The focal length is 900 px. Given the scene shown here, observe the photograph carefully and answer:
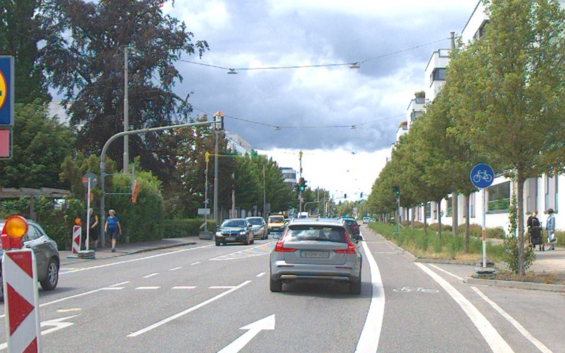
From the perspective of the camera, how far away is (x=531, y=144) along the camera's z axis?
70.5 feet

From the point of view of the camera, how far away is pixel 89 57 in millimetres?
69583

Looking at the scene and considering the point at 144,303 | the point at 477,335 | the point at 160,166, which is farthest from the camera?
the point at 160,166

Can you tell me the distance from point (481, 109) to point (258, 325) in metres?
11.1

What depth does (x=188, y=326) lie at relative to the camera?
1225 cm

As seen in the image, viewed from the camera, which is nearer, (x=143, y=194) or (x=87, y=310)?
(x=87, y=310)

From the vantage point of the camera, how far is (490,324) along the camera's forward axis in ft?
41.4

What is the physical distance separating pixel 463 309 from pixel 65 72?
183 feet

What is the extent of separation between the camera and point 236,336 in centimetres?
1123

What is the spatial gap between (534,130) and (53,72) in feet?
173

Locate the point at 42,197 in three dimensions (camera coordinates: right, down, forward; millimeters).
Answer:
(-10555, 896, 40354)

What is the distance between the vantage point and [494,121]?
68.5 feet

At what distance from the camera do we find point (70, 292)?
18.7 metres

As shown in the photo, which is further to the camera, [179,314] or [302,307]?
[302,307]

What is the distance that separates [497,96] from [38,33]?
54011mm

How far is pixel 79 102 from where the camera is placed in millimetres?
65661

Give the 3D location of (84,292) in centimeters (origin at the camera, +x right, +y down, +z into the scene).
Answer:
(-407, 228, 1871)

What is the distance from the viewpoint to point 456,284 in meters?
20.6

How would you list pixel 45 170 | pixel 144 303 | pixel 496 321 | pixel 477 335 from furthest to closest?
pixel 45 170 > pixel 144 303 > pixel 496 321 > pixel 477 335

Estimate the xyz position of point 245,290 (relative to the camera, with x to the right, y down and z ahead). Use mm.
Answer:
(-748, 2203, 18278)

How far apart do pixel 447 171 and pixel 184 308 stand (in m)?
19.0

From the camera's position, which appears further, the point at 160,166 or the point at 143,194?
the point at 160,166

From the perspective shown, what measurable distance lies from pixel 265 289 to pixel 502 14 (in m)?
8.48
